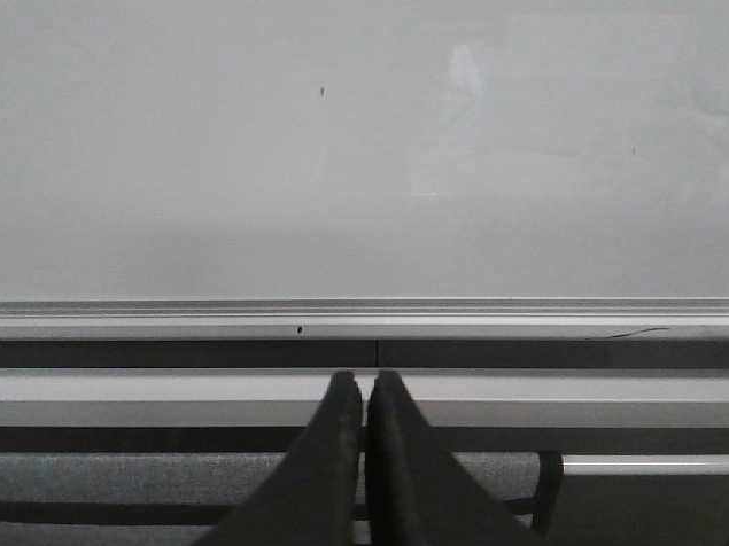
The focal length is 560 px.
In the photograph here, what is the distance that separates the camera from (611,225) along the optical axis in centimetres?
20.7

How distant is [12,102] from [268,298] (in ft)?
0.367

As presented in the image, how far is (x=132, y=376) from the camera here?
0.899 ft

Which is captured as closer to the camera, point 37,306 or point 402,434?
point 402,434

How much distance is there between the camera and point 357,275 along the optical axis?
225 mm

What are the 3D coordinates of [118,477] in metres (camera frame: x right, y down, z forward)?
(-0.132, 0.110, 0.312)

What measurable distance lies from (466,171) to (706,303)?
115 millimetres

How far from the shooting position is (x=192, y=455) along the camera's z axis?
30.5cm

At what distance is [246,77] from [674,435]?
254 mm

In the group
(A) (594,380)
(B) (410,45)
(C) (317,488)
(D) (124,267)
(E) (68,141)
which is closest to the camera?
(C) (317,488)

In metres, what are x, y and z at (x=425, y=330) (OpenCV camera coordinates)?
(0.026, 0.025, 0.241)

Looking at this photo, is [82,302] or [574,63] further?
[82,302]

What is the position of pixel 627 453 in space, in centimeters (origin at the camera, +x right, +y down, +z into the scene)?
(13.6, 9.4, 30.0)

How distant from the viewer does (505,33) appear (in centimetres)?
16.8

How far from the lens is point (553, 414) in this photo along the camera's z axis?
27.0 cm

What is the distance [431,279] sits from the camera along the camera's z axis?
0.225m

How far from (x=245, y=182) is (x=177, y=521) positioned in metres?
0.224

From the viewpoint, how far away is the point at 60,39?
0.172 metres

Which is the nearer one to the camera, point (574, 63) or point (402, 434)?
point (402, 434)

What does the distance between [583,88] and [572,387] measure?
5.70 inches

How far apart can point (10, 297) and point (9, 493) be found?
148 mm

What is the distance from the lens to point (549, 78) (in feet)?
0.576

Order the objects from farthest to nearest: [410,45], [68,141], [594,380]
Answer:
1. [594,380]
2. [68,141]
3. [410,45]
